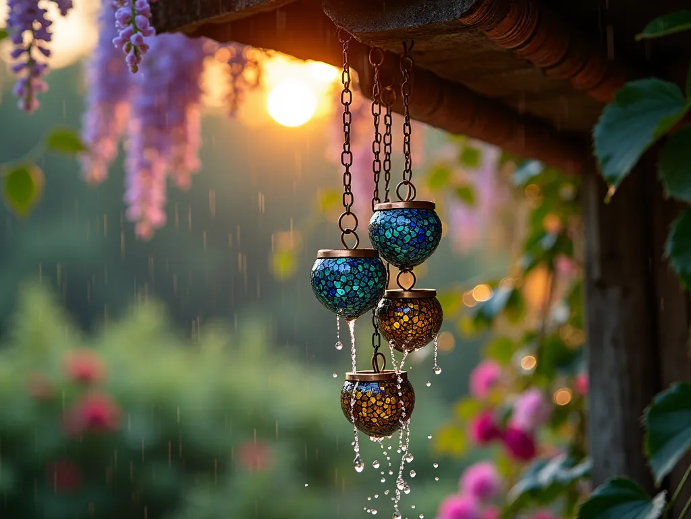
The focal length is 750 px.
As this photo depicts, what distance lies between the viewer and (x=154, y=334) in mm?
3736

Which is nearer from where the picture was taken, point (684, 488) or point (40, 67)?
point (40, 67)

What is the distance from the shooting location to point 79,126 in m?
4.46

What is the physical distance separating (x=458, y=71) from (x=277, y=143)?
396cm

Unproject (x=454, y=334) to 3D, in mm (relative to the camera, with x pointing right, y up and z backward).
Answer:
(762, -526, -5230)

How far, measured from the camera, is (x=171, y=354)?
3.55 metres

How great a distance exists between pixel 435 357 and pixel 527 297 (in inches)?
47.1

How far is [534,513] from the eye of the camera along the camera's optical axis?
1935 millimetres

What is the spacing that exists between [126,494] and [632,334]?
237cm

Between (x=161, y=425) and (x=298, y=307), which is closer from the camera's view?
(x=161, y=425)

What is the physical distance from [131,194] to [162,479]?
1954 millimetres

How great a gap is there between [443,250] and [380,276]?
503cm

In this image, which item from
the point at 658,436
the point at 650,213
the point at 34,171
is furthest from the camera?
the point at 650,213

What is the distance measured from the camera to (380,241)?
26.6 inches

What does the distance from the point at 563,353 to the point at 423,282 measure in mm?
3177

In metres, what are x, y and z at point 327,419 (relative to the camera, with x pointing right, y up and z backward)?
(-0.09, -0.79, -3.68)

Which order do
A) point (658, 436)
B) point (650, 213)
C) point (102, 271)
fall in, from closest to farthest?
point (658, 436), point (650, 213), point (102, 271)

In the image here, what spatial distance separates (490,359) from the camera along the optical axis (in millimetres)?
1910

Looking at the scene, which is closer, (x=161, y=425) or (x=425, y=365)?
(x=161, y=425)

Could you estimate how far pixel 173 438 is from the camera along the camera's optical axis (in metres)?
3.21

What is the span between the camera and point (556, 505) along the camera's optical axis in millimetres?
2182

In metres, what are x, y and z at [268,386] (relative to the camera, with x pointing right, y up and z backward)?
(-0.38, -0.63, -3.68)

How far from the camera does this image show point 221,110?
4242mm
